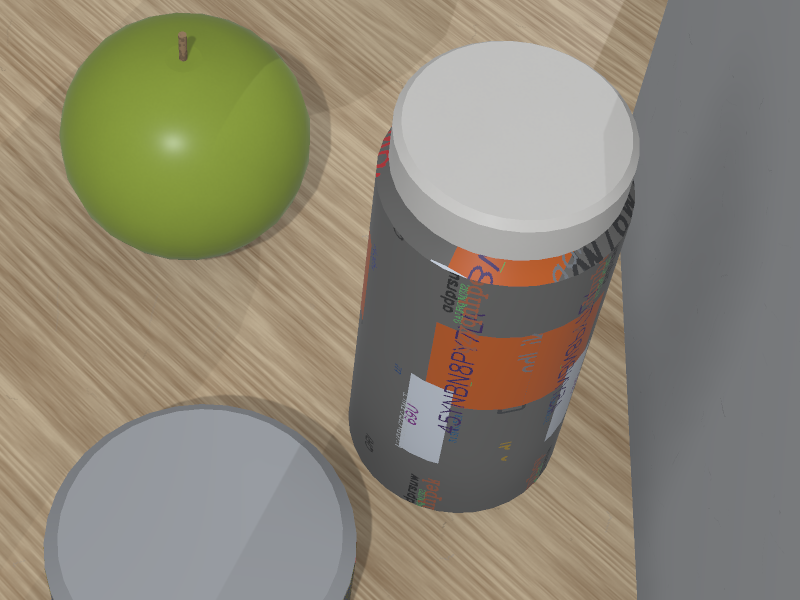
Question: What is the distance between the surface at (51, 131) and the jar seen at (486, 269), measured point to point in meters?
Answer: 0.230 meters

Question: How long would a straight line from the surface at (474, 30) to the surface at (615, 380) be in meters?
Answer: 0.157 meters

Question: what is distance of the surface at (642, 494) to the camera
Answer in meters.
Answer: 0.474 meters

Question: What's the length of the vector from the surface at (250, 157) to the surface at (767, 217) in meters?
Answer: 0.174 meters

